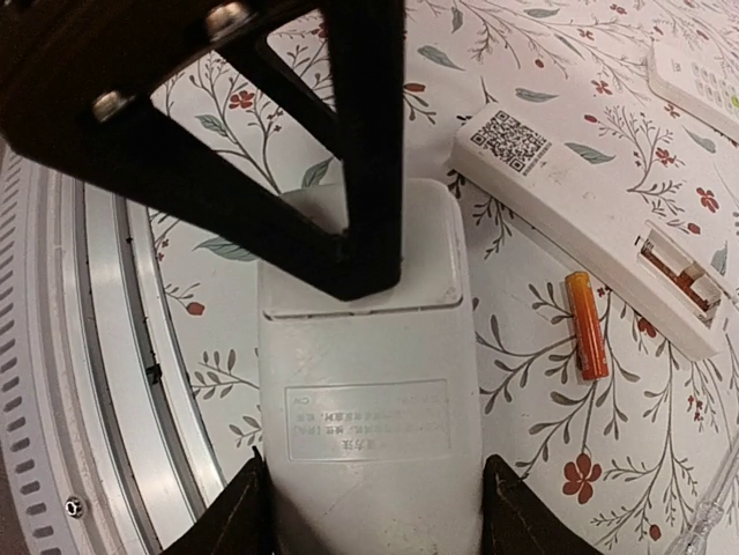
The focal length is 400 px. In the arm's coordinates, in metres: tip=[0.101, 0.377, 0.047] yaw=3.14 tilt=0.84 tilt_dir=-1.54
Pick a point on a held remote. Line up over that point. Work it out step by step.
Held remote: pixel (370, 382)
Where the gripper would land: (376, 477)
Gap right in the image ≈ 0.000 m
Gap up in the image ≈ 0.023 m
Image right, in the arm's axes = (cos(yaw), sin(yaw)) = (cos(3.14), sin(3.14)) = (-1.000, 0.002)
Image up, in the arm's axes = (-sin(yaw), cos(yaw)) = (-0.002, -1.000)
Move = gap right * image right + gap up * image up = 0.000 * (-1.000, 0.002) + 0.023 * (-0.002, -1.000) = (0.000, -0.023) m
New position = tip + move = (0.101, 0.377) + (0.000, -0.023) = (0.101, 0.354) m
Distance to move = sqrt(0.000^2 + (-0.023)^2) = 0.023 m
Lined up to begin with (within 0.02 m)? 0.023 >= 0.02, so no
